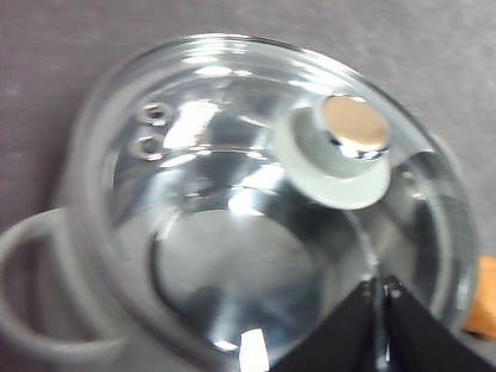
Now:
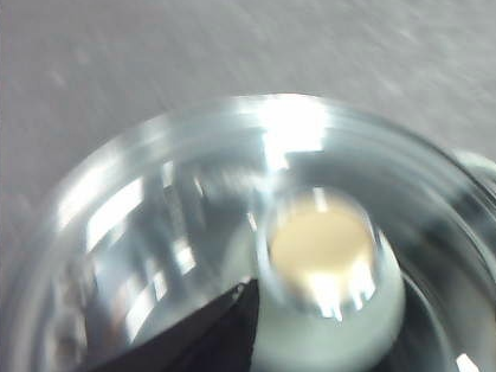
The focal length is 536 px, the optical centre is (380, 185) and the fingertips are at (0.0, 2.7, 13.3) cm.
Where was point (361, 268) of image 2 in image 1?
[375, 142]
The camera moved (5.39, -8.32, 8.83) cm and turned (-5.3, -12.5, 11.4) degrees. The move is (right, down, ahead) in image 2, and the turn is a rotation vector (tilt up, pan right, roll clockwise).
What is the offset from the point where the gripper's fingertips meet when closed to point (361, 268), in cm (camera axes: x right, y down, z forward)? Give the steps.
In image 1: (375, 142)
Lens distortion: small
With the camera's turn undone = (375, 142) rotated by (5.3, 12.5, -11.4) degrees = (480, 80)
Disparity in y = 80 − 268 = -188 px
Pixels from centre = 80 − 185 = -105 px
Depth = (focal length × move down − pixels from centre × move ahead) ÷ disparity = (536 × (-8.32) − (-105) × 8.83) ÷ (-188) = (-4459.52 − (-927.15)) ÷ (-188) = -3532.37 ÷ (-188) = 18.8 cm
Right of the camera = (x − centre x) × depth ÷ focal length = (361 − 380) × 18.8 ÷ 536 = -0.7 cm
Down from the camera = (y − centre y) × depth ÷ focal length = (268 − 185) × 18.8 ÷ 536 = 2.9 cm
Offset = (right, down, depth) − fingertips = (-0.7, 2.9, 18.8) − (0.0, 2.7, 13.3) = (-0.7, 0.2, 5.5) cm
Would the fingertips close on that exact spot? no
